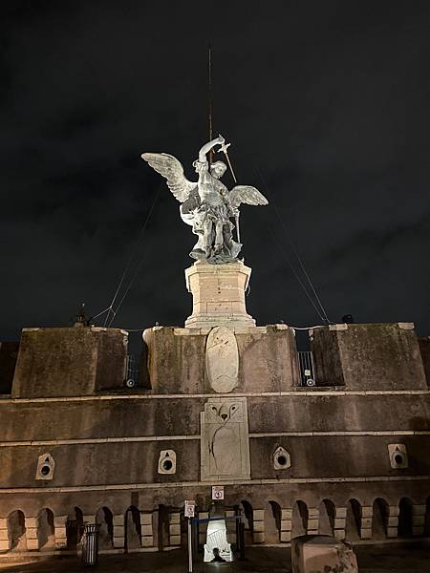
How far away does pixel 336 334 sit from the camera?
1286 centimetres

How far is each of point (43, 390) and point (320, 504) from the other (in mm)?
8523

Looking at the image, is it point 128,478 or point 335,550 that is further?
point 128,478

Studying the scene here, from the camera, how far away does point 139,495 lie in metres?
10.7

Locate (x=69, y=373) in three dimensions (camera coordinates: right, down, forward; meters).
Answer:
(-4.35, 2.61, 12.02)

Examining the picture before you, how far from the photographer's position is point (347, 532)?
11.0 m

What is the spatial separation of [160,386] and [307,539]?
594cm

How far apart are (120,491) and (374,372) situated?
8.09 metres

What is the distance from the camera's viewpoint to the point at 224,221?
49.2 feet

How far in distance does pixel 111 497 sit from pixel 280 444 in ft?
15.7

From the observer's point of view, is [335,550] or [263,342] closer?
[335,550]

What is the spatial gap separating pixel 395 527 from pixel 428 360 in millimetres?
5367

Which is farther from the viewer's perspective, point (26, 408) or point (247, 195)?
point (247, 195)

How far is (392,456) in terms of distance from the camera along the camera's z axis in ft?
37.7

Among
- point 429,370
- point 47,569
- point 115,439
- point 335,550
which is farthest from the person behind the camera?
point 429,370

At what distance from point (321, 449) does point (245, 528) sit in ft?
9.80

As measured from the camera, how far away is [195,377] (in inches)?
478

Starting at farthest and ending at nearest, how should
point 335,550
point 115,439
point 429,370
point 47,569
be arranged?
point 429,370 > point 115,439 > point 47,569 > point 335,550

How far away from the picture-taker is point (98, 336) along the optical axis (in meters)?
12.5

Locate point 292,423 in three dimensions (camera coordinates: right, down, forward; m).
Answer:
(2.27, 4.00, 11.75)

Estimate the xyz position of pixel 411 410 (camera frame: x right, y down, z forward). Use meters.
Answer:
(5.87, 3.70, 12.03)

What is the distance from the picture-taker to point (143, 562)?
9.80 meters

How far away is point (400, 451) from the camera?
37.8 ft
